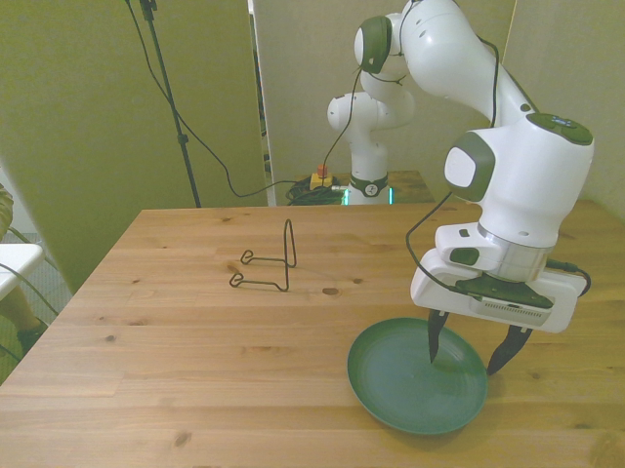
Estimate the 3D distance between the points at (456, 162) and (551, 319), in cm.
23.0
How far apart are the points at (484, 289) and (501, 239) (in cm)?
8.2
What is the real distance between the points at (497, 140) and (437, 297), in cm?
20.6
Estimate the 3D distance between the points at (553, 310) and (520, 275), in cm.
8.6
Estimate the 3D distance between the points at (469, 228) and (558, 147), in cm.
13.9
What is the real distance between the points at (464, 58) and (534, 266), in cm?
33.1
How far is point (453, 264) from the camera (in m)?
0.462
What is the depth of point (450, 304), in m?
0.495
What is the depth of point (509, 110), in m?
0.566
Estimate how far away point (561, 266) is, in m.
0.460
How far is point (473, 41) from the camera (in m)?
0.572
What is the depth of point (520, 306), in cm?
47.7
